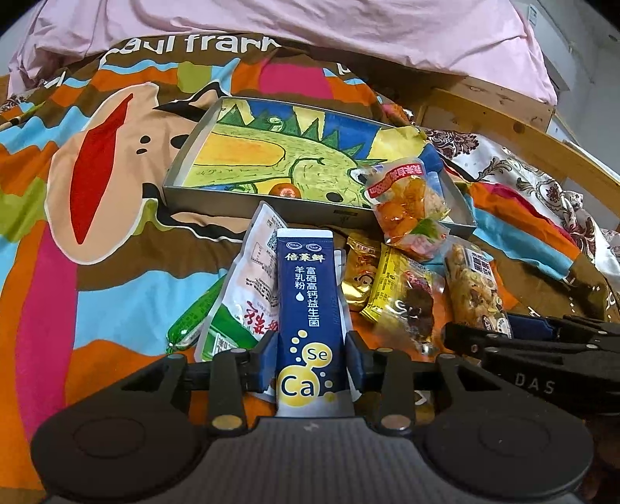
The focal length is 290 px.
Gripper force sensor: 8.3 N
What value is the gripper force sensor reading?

The gripper force sensor reads 8.3 N.

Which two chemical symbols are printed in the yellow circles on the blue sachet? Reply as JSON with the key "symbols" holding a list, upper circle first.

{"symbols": ["Se", "Ca"]}

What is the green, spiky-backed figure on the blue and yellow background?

It is a drawing of a dinosaur-like creature.

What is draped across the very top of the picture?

It is a pale pink cloth.

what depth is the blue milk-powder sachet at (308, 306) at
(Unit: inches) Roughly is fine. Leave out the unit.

7

